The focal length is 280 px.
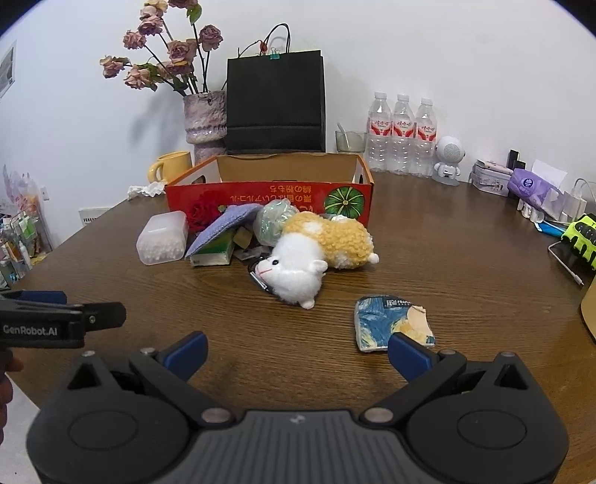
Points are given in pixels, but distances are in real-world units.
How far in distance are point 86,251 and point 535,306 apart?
0.693 m

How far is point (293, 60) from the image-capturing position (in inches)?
21.09

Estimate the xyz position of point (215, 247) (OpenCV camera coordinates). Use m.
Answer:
(-0.103, -0.027, 0.329)

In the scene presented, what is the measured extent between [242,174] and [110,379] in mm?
605

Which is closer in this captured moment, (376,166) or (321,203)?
(321,203)

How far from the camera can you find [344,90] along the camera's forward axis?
2.112ft

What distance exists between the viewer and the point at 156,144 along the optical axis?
32.88 inches

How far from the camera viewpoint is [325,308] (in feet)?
0.882

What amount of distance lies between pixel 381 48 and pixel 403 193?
429mm

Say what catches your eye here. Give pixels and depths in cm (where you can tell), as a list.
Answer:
- open red cardboard box [267,193]: 39.3 cm
- green packet [212,257]: 32.5 cm
- crumpled blue wrapper [391,322]: 21.9 cm
- green glove [580,235]
- purple knitted cloth [223,225]: 28.6 cm

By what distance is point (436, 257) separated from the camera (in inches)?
13.53

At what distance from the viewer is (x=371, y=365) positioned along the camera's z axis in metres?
0.210

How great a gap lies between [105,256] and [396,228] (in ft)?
1.539

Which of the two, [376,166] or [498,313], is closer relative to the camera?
[498,313]

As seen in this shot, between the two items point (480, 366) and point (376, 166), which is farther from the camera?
point (376, 166)

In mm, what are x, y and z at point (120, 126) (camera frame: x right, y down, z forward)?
(-698, -558, 810)

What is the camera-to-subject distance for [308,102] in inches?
22.96

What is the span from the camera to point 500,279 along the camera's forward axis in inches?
11.68
